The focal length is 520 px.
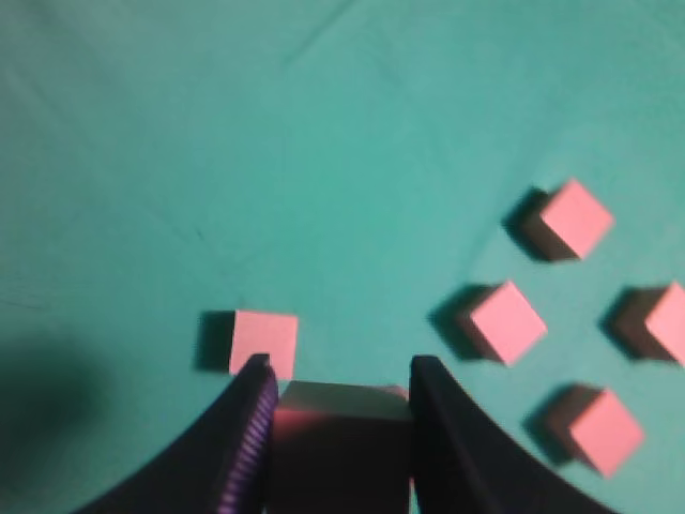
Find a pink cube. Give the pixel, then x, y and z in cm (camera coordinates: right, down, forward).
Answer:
(339, 433), at (-0.1, 3.9, 10.4)

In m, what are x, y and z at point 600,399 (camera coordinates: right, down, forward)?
(0.133, 0.084, 0.275)

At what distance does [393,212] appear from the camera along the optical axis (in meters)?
0.30

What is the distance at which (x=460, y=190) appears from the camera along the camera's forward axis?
0.32 m

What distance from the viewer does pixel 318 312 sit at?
291 millimetres

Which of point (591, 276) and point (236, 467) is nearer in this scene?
point (236, 467)

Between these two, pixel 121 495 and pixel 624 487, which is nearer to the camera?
pixel 121 495

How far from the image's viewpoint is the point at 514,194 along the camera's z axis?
1.042 ft

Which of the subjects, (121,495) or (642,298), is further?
(642,298)

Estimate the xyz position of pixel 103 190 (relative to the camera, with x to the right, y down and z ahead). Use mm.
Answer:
(-132, -26, 289)

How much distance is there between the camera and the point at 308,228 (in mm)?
297

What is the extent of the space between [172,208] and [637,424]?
0.27 metres

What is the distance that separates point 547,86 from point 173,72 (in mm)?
230

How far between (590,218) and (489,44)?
0.13 m

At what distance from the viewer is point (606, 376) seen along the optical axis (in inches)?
12.01

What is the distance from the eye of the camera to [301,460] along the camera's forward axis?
104 millimetres

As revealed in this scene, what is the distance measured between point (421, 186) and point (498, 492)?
0.25 meters

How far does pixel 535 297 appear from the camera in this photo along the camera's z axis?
1.004 feet
